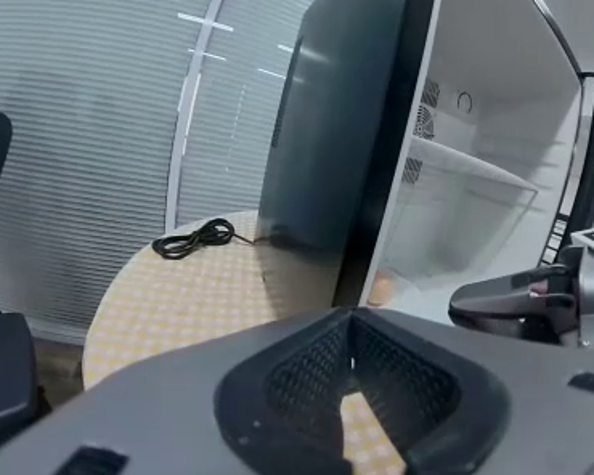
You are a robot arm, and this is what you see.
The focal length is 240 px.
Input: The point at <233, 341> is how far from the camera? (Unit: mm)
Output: 89 mm.
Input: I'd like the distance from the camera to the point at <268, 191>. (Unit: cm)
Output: 40.2 cm.
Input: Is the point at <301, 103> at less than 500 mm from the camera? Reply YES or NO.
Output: YES.
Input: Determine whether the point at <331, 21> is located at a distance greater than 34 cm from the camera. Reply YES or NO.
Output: NO.
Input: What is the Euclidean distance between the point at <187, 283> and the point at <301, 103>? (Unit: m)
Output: 0.307 m.
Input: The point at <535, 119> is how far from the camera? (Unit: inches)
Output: 10.4 in.
